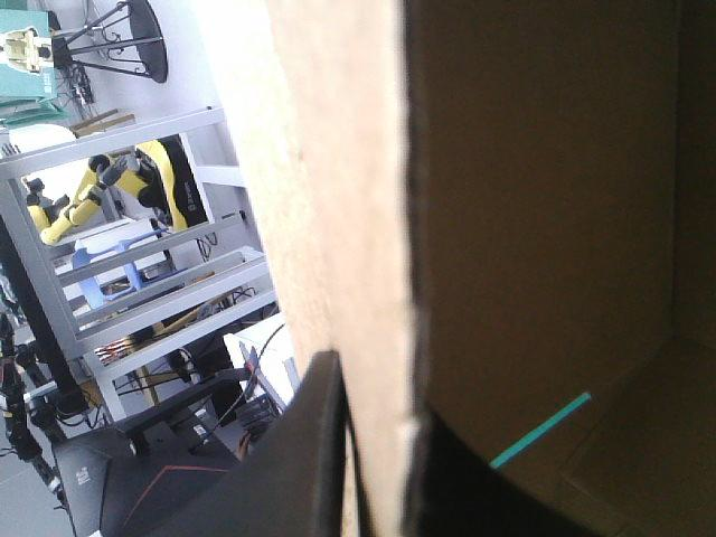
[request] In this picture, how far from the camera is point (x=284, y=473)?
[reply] approx. 71 millimetres
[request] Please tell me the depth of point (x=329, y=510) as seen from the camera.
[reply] approx. 64 millimetres
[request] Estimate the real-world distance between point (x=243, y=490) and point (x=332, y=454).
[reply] approx. 15 millimetres
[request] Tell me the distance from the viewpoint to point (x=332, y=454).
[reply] approx. 78 millimetres
